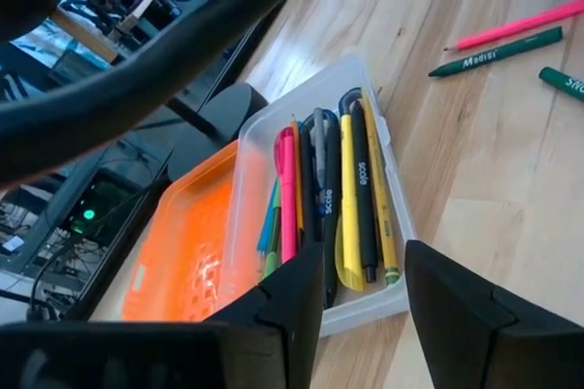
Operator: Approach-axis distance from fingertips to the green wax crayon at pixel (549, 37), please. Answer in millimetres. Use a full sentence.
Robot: Looking down the gripper's axis, the fingertips are behind the green wax crayon at pixel (549, 37) by 146 millimeters.
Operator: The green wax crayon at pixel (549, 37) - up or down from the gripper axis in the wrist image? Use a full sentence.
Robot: To line up on the green wax crayon at pixel (549, 37), the camera view shows the gripper should go up.
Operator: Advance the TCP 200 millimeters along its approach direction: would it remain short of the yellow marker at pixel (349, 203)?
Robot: no
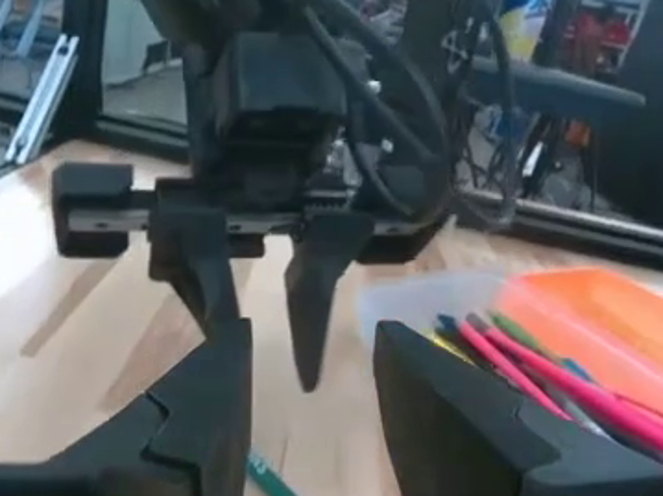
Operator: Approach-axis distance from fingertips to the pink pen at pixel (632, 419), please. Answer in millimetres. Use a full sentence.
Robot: Looking down the gripper's axis, the fingertips are behind the pink pen at pixel (632, 419) by 155 millimeters.
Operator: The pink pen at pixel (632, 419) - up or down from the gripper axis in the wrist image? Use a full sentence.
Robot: To line up on the pink pen at pixel (632, 419), the camera view shows the gripper should go down.
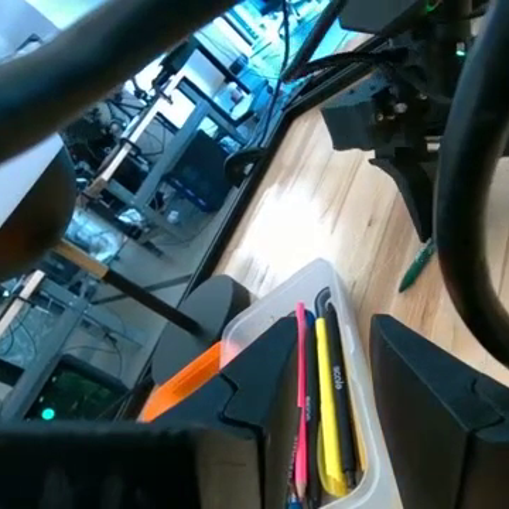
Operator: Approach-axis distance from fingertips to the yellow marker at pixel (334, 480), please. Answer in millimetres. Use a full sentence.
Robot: Looking down the gripper's axis, the fingertips are behind the yellow marker at pixel (334, 480) by 125 millimeters.
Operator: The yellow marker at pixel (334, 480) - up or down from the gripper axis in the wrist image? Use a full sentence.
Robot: To line up on the yellow marker at pixel (334, 480), the camera view shows the gripper should go down.
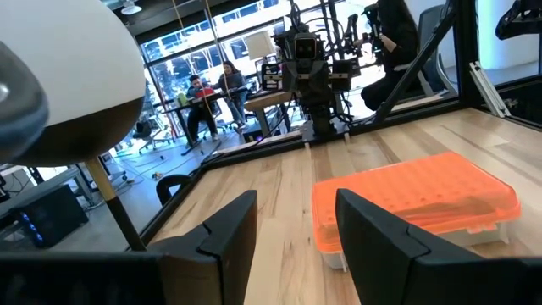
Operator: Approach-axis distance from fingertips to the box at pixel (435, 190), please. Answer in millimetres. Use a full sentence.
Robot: Looking down the gripper's axis, the fingertips are behind the box at pixel (435, 190) by 173 millimeters.
